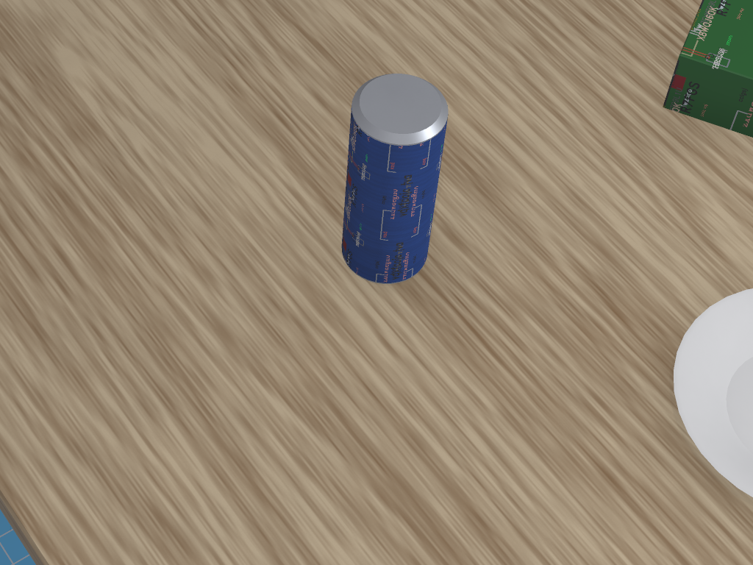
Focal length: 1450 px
distance from pixel 70,176 to the can at 392,176 in metres?
Answer: 0.235 m
Please tell me the depth of pixel 520,367 as seen from the camera. [metres]
Answer: 0.854 m
Would the can at 392,176 be more than 2 m from the camera in this shot?
Answer: No
From the viewpoint of this shot, is pixel 373,73 under 0.74 m away?
Answer: No
From where this photo was taken, how far away is pixel 431,116 in metres?
Answer: 0.786 m
Tell me the distance from the camera to pixel 690,431. [metres]
Answer: 0.810 m
Can you tell how far pixel 70,176 is from the camera in metres?
Answer: 0.918 m
